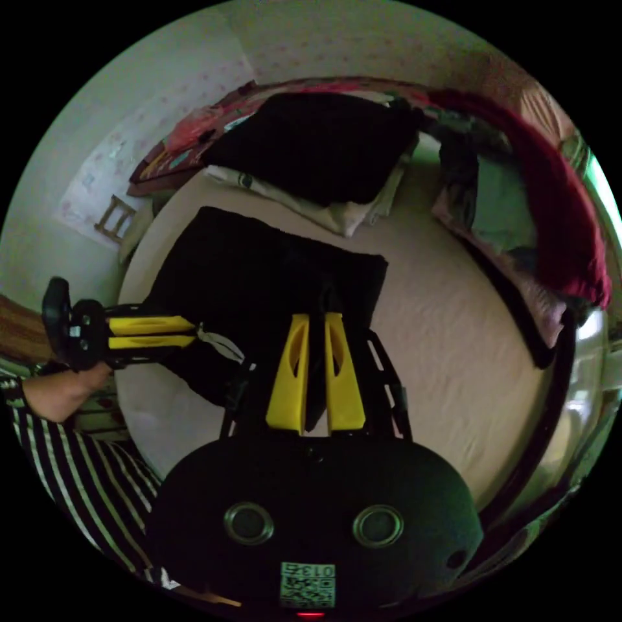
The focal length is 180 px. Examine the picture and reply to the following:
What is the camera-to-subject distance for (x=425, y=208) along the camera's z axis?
0.31m

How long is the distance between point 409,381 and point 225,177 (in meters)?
0.60

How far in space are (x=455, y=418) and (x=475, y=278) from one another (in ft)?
0.85

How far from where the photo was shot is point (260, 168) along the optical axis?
31.1 centimetres

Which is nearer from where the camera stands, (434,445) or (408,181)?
(434,445)

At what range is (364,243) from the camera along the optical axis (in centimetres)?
31.7

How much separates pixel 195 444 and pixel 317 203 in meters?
0.57

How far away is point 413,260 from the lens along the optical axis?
0.30 meters

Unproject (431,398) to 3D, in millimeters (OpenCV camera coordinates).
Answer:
(194, 132, 248)

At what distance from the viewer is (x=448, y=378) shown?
24.7cm

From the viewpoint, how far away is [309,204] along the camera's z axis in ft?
1.08

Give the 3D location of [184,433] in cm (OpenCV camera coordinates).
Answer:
(-29.5, 26.5, 30.8)

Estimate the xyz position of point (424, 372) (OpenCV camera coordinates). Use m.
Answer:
(0.181, 0.089, 0.259)

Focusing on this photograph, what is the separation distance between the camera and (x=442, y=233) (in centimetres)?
29.1

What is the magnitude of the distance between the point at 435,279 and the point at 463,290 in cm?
6.3

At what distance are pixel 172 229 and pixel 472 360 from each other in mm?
816

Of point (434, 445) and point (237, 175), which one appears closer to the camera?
point (434, 445)

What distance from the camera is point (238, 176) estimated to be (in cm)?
34.7

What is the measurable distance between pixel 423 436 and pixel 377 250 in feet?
1.11

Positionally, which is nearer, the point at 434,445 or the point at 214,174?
the point at 434,445

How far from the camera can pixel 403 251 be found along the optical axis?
0.30m
